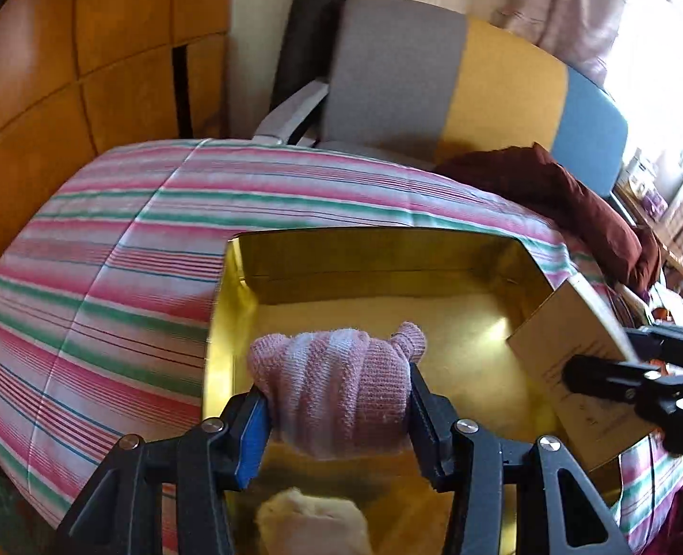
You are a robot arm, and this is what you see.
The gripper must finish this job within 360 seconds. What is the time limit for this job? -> 360 seconds
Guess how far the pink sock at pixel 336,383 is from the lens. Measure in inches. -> About 3.7 inches.
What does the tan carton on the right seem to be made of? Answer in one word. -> Cardboard
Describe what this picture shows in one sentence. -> A black gripper holds a pink striped knitted bundle over a shiny gold tray on a striped cloth, while another black gripper at the right is by a tan carton and a chair stands behind.
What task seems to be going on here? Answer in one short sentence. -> Grippers seem to be moving items into or out of a gold tray.
